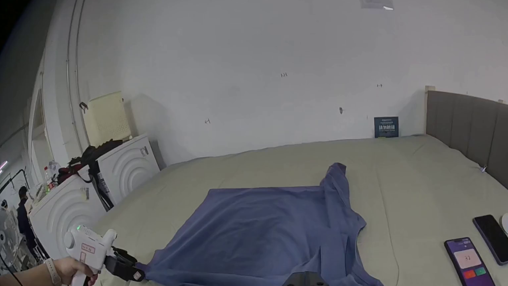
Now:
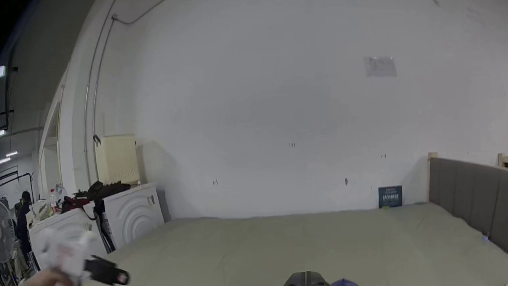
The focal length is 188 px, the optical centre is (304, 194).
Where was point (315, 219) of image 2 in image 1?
[310, 148]
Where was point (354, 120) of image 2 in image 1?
[348, 50]
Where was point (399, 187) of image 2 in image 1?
[396, 118]
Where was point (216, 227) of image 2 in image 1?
[211, 164]
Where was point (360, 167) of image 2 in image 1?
[355, 96]
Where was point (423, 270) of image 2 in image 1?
[419, 190]
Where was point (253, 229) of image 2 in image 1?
[247, 161]
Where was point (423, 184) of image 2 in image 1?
[420, 118]
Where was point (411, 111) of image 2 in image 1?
[408, 45]
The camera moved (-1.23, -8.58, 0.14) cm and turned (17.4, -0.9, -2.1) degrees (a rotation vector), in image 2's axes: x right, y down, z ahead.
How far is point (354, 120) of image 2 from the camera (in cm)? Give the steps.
Same point in image 1: (348, 50)
Lens distortion: too large to triangulate
Depth by eye ≈ 115.8 cm
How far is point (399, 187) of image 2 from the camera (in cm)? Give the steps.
Same point in image 1: (396, 118)
Lens distortion: too large to triangulate
Depth by eye ≈ 121.6 cm
